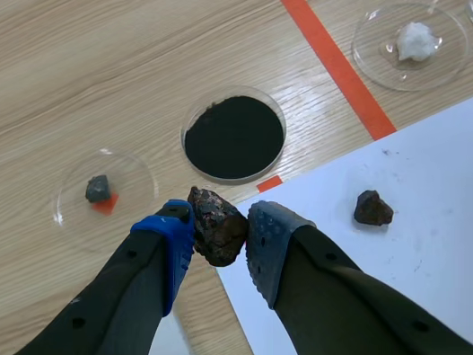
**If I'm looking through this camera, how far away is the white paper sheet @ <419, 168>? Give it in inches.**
10.7 in

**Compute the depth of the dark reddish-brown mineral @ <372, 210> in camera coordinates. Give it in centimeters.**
25.4 cm

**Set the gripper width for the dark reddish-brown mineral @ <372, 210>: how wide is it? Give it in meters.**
0.026 m

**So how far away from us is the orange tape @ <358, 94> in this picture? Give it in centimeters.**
29.7 cm

